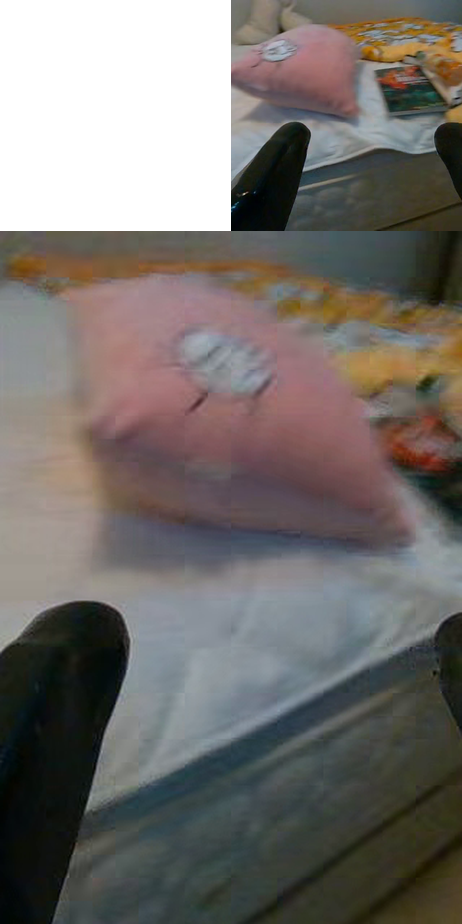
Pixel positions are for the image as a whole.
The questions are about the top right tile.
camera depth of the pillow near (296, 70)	37.6 centimeters
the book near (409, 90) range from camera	47.1 centimeters
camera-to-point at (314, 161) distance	37.7 centimeters
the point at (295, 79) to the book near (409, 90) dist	26.8 centimeters
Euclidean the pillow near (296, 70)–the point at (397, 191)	33.9 centimeters
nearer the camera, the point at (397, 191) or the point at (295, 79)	The point at (295, 79)
